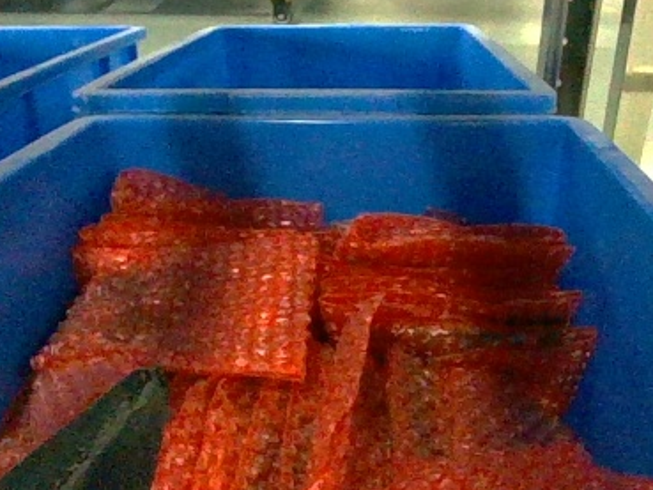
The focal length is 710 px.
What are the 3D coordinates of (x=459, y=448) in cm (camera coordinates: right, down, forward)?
(6.3, 9.6, 33.2)

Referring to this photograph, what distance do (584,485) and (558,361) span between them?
14.3cm

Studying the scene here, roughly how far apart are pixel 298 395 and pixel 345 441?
0.164ft

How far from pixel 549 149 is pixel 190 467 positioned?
31.7 cm

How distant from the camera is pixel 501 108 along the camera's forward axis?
50.6 centimetres

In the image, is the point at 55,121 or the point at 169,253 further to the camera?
the point at 55,121

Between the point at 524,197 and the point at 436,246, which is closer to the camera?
the point at 436,246

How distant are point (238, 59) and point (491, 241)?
60.3 cm

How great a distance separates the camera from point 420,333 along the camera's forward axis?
1.267ft

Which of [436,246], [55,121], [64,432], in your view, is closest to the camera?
[64,432]

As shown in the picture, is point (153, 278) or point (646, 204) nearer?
point (646, 204)

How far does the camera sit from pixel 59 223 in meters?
0.430

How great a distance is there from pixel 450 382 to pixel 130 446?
0.995ft

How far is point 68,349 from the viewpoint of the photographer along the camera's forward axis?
1.210 feet

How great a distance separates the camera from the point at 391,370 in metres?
0.372

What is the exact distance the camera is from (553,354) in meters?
0.382

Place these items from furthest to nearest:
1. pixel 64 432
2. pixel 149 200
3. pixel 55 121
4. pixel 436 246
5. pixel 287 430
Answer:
pixel 55 121 > pixel 149 200 > pixel 436 246 > pixel 287 430 > pixel 64 432

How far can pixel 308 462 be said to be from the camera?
0.294m

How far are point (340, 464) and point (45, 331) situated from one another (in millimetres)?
212

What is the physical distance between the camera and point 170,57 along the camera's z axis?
716 mm

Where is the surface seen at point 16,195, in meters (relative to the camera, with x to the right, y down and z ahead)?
(-0.163, -0.027, 0.391)

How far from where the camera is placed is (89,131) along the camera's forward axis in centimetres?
47.6

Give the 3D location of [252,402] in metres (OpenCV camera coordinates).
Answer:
(-0.033, 0.072, 0.332)
